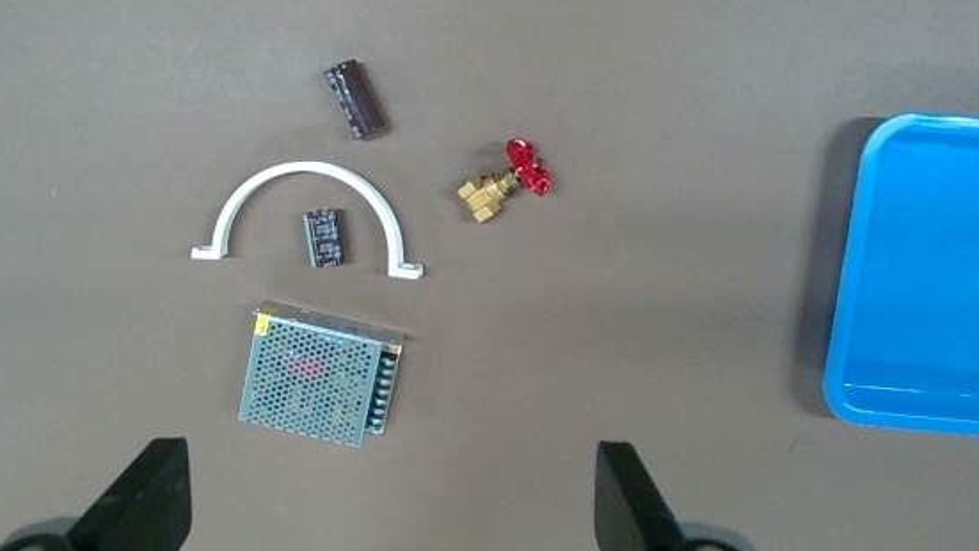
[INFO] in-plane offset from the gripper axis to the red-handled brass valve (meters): 0.050 to the right / 0.048 up
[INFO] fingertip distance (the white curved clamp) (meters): 0.424
